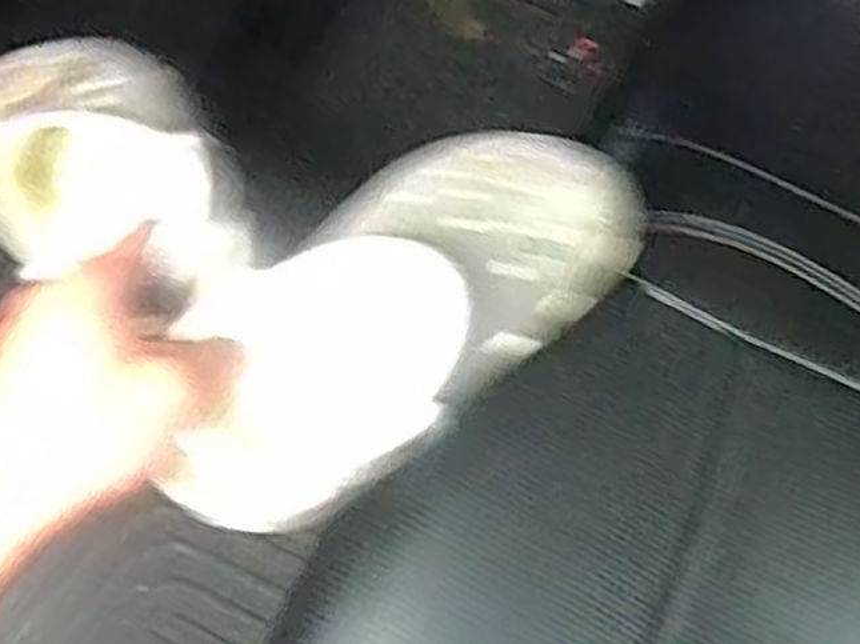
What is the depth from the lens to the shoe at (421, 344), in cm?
43.0
